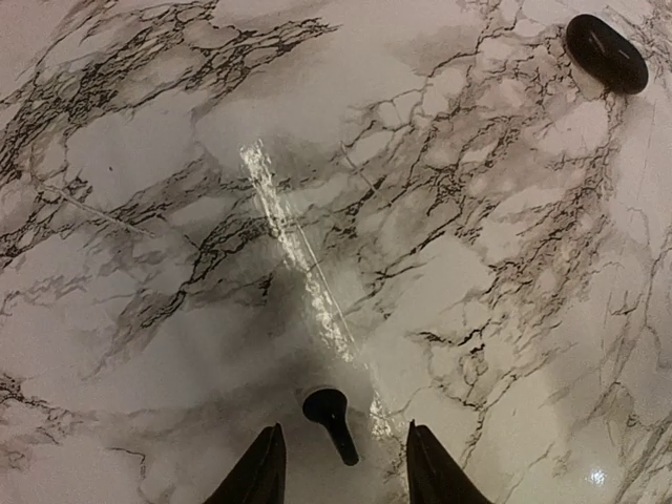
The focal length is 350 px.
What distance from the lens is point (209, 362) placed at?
4.50 inches

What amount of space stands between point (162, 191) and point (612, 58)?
245 mm

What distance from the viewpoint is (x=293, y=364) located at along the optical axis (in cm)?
11.9

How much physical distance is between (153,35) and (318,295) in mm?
134

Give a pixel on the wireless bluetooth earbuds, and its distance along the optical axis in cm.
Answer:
(329,418), 11.5 cm

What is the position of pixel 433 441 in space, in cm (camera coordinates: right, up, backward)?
(2.3, -4.6, -8.0)

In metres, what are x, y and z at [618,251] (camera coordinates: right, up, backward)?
(0.148, 0.004, -0.151)

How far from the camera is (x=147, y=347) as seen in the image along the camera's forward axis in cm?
11.1

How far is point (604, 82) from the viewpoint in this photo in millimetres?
162

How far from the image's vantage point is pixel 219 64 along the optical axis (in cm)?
12.4

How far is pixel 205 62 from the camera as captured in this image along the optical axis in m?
0.123

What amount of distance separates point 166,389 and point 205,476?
3.7cm

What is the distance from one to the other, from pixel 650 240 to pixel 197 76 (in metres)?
0.254

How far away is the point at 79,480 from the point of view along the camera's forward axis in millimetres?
99

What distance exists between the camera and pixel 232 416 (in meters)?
0.114

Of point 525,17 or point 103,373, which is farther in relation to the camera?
point 525,17

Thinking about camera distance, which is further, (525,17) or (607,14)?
(607,14)
